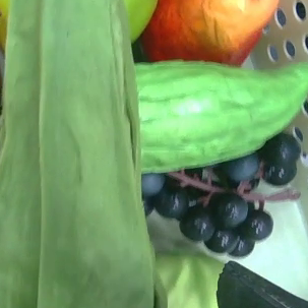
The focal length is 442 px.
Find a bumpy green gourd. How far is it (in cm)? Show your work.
Position in the image: (214, 112)
Edge pixels: (225, 65), (230, 160)
Apparent size = √((230 - 225)² + (160 - 65)²) = 95 px
Actual size ≈ 3.9 cm
Distance = focal length · actual size / apparent size = 442 · 3.9 / 95 = 18.1 cm
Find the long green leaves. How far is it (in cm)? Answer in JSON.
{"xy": [71, 240], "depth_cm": 12.1}
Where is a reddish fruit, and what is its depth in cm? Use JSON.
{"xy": [207, 10], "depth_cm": 17.3}
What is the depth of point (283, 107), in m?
0.185
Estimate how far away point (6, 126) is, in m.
0.133
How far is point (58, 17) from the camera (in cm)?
11.6
